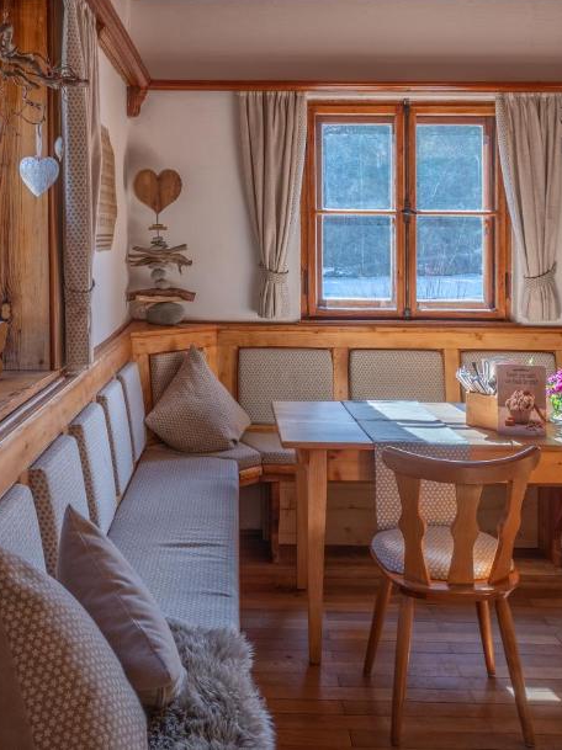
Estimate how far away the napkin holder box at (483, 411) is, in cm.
327.7
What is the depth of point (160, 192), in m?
4.83
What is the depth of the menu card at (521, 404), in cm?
316.4
